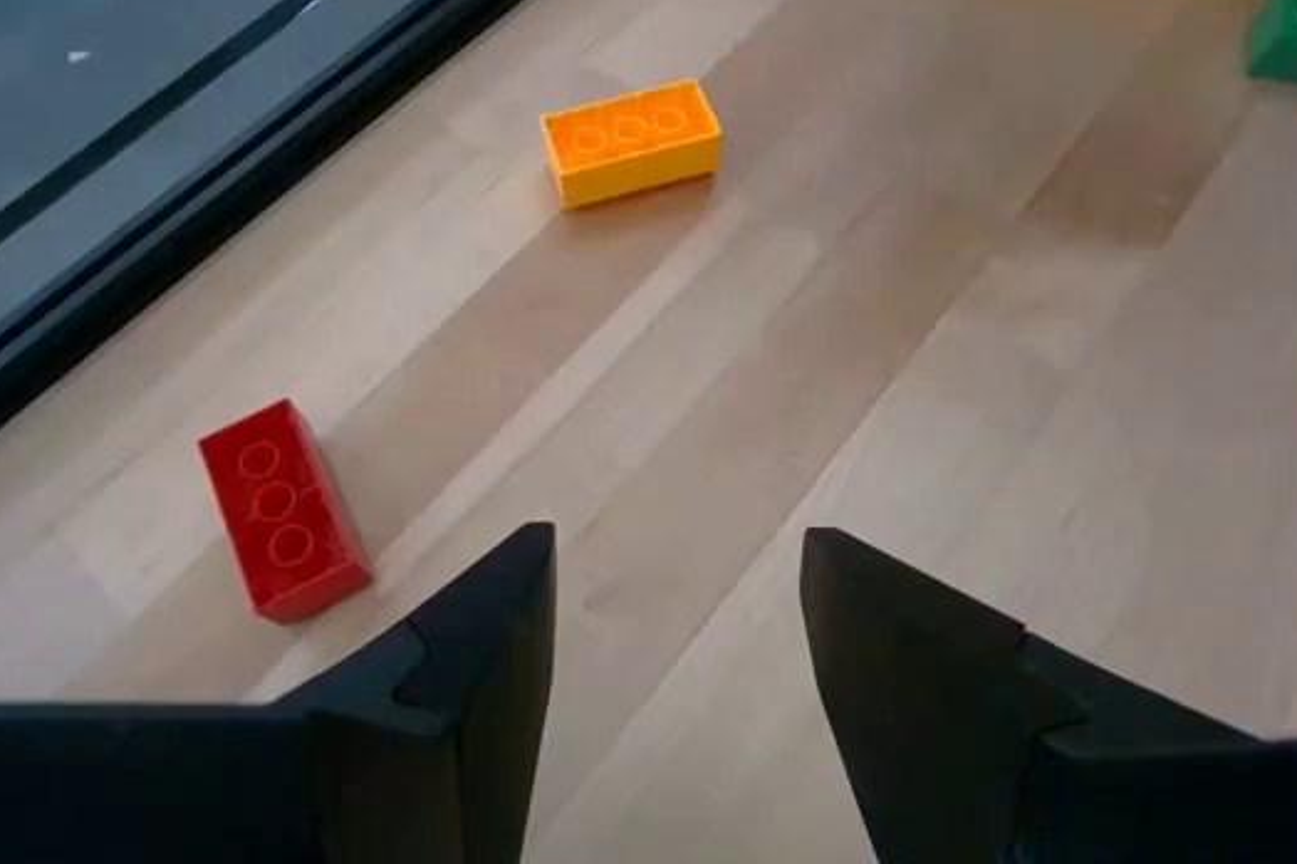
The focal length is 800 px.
To bring the orange brick at 629,142 horizontally closer to the red brick at 285,503, is moving it leftward in the image the wrong way?
no
If the left and right halves of the photo were swapped, would the red brick at 285,503 end up in the left half?
no
